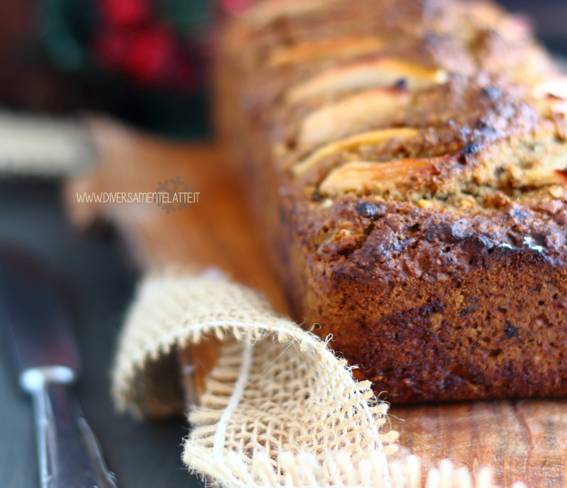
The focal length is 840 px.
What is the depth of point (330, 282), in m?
0.259
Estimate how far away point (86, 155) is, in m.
0.459
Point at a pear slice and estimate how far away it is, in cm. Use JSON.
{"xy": [366, 79], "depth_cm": 32.1}
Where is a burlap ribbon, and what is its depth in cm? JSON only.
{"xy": [254, 389], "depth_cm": 27.6}
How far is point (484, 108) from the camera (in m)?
0.286
